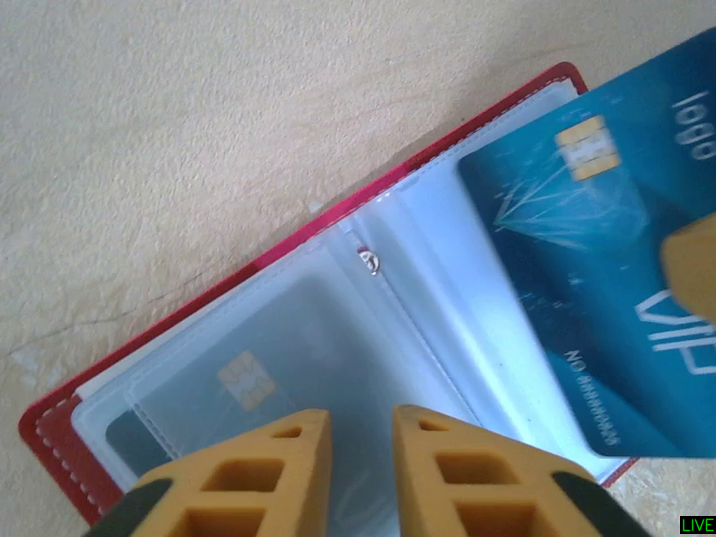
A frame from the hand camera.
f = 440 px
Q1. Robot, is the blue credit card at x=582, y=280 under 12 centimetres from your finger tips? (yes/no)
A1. yes

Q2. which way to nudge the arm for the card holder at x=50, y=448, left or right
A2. left

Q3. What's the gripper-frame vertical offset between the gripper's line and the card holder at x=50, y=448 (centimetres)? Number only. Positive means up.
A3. -0.3

